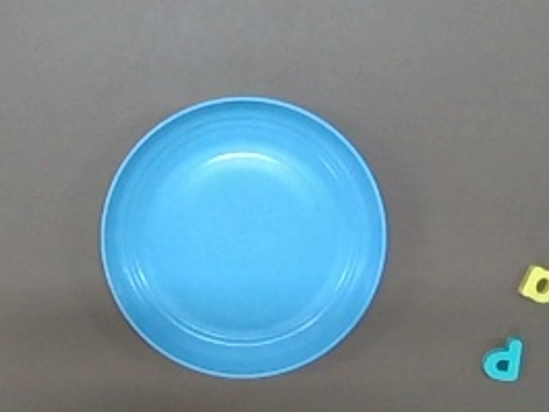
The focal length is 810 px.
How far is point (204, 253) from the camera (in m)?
0.575
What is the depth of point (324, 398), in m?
0.596
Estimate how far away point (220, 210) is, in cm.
57.1
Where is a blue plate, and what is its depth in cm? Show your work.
Position in the image: (245, 214)
Opposite edges: (102, 238), (386, 238)
Apparent span = 386 - 102 = 284 px
Real span ~ 19.6 cm
Depth = focal length * real span / apparent span = 810 * 19.6 / 284 = 55.9 cm
